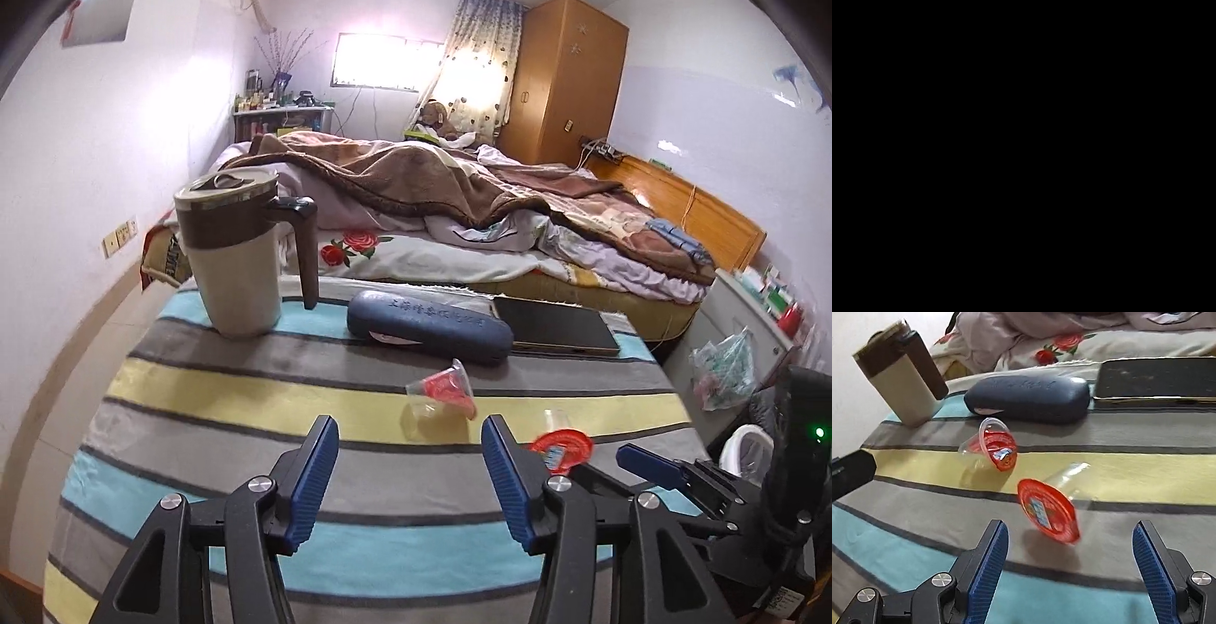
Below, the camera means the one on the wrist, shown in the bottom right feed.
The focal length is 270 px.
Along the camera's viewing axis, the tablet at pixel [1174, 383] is 214 millimetres out.
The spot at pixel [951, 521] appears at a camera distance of 210 millimetres.
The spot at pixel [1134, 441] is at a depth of 196 millimetres.
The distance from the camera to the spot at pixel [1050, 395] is 236 millimetres.
